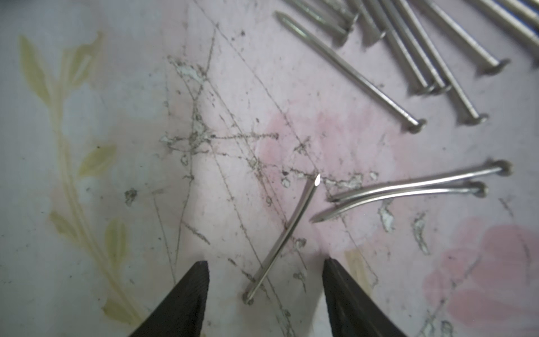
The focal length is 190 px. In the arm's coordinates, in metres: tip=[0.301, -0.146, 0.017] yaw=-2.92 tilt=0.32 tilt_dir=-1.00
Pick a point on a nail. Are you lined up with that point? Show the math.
Nail: pixel (416, 125)
Spot straight below the gripper: (267, 264)
Gap right in the picture ≈ 0.065 m
Gap up in the picture ≈ 0.067 m
Picture right, in the arm's axes = (cos(yaw), sin(yaw)) = (cos(-2.92), sin(-2.92)) = (-0.976, -0.220)
Picture up, in the arm's axes = (-sin(yaw), cos(yaw)) = (0.220, -0.976)
Move = gap right * picture right + gap up * picture up = 0.065 * (-0.976, -0.220) + 0.067 * (0.220, -0.976) = (-0.049, -0.080) m
Target = tip + move = (0.301, -0.146) + (-0.049, -0.080) = (0.252, -0.226) m
Length of the move = sqrt((-0.049)^2 + (-0.080)^2) = 0.094 m
Lined up (within 0.02 m)? 0.094 >= 0.02, so no
